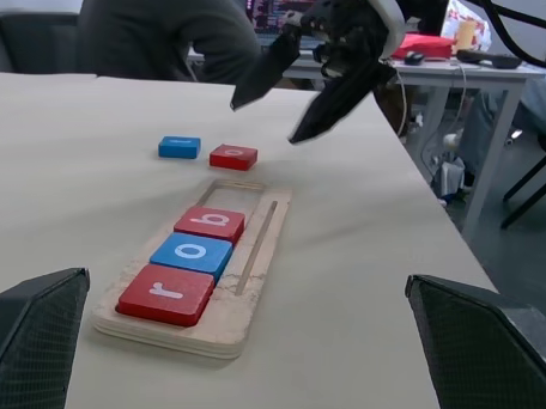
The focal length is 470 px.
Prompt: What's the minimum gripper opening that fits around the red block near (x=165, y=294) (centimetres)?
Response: Roughly 3.4 cm.

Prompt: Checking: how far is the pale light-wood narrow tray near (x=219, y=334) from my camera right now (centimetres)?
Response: Around 17.9 cm.

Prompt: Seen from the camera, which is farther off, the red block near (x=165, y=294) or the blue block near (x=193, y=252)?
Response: The blue block is deeper.

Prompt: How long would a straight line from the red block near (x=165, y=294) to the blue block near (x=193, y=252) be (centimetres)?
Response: It comes to 3.8 cm.

